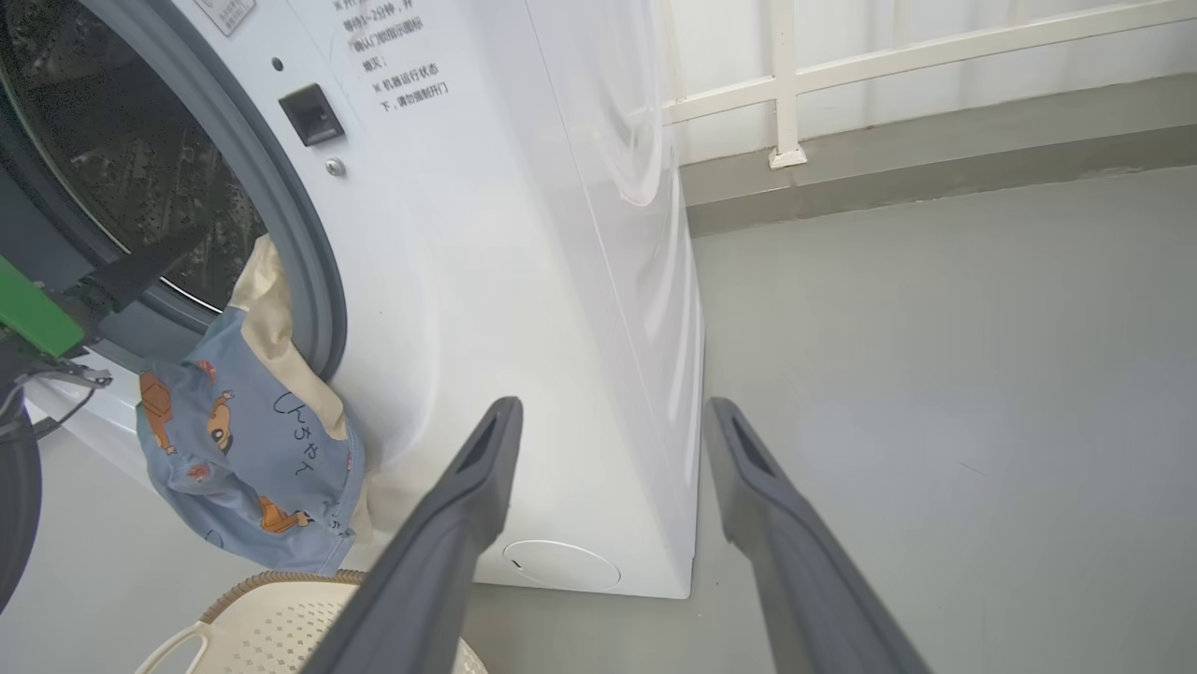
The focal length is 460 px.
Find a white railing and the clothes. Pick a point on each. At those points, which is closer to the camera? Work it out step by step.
White railing: at (785, 84), depth ≈ 82.0 cm
Clothes: at (243, 441), depth ≈ 27.0 cm
Comparison: 27.0 < 82.0
Closer to the camera: clothes
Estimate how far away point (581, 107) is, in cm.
22.5
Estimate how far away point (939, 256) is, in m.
0.70
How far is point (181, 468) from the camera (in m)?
0.28
